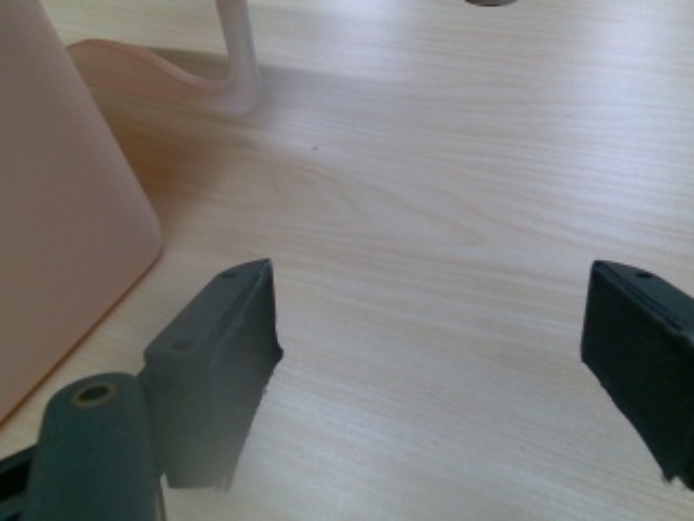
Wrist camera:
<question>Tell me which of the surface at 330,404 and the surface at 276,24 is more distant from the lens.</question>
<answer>The surface at 276,24.</answer>
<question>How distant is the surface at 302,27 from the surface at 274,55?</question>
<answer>0.043 m.</answer>
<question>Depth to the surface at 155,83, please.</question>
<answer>0.282 m.</answer>
